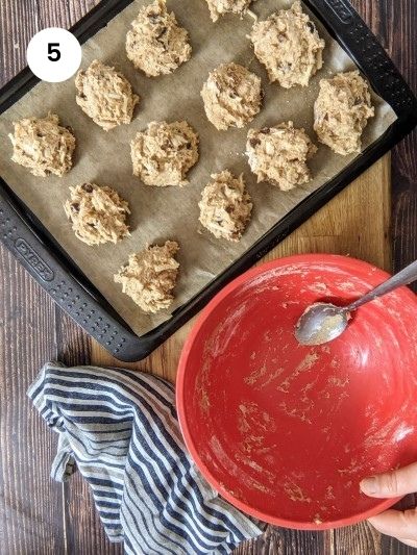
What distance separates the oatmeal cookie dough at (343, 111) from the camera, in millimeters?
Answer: 1000
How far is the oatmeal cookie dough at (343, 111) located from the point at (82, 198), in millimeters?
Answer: 271
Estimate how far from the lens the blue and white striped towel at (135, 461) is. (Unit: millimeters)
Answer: 1036
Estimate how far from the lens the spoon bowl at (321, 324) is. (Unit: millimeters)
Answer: 991
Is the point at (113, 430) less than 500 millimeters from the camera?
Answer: no
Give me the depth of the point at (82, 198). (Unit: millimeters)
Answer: 1019
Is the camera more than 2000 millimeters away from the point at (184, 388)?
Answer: no
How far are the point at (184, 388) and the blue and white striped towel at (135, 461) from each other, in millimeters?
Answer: 121
